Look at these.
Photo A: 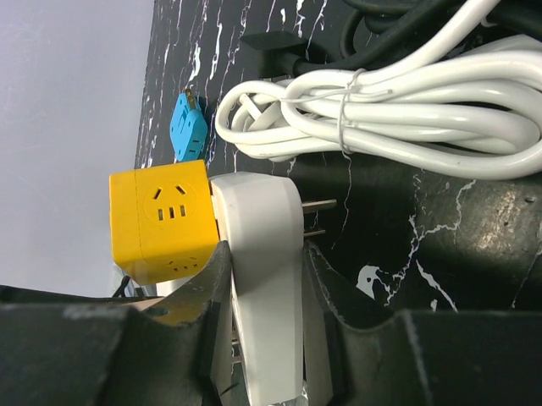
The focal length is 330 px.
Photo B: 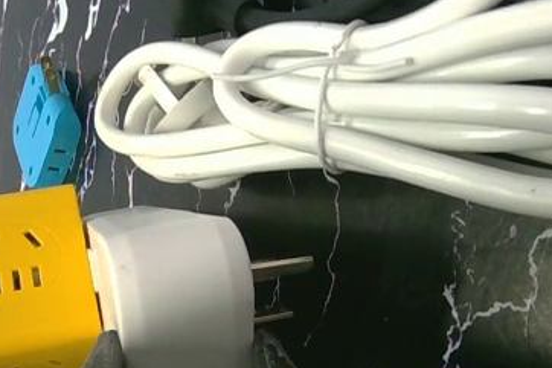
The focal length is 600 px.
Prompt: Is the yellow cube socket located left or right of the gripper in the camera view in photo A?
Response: left

